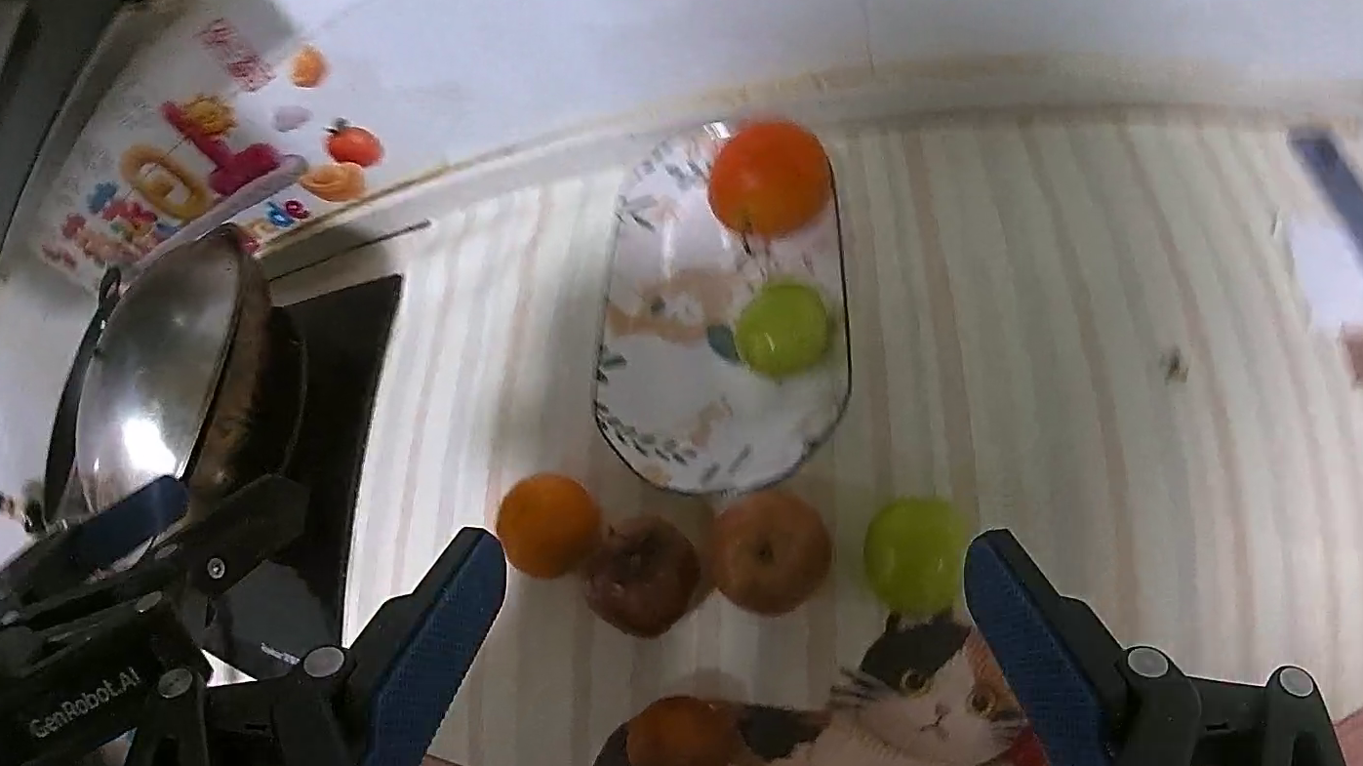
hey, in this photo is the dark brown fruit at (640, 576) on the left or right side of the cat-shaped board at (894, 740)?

Left

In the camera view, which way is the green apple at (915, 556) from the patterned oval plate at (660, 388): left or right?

Right

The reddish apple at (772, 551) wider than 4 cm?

Yes

